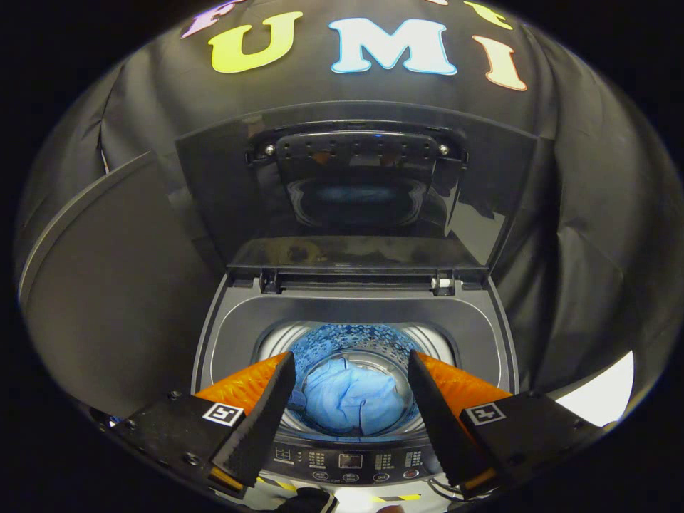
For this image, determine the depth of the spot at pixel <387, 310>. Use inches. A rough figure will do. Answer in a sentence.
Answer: From the lens, the spot at pixel <387, 310> is about 11in away.
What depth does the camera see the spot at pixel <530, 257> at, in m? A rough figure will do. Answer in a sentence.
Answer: From the lens, the spot at pixel <530, 257> is about 0.70m away.
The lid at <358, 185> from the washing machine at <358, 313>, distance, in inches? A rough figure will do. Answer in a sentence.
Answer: The vector from the lid at <358, 185> to the washing machine at <358, 313> has a length of 7in.
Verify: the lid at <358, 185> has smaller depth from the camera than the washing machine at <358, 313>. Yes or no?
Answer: Yes.
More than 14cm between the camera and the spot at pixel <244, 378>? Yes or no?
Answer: No.
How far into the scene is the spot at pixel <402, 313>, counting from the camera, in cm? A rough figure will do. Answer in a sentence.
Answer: The z-distance from the camera to the spot at pixel <402, 313> is 29cm.
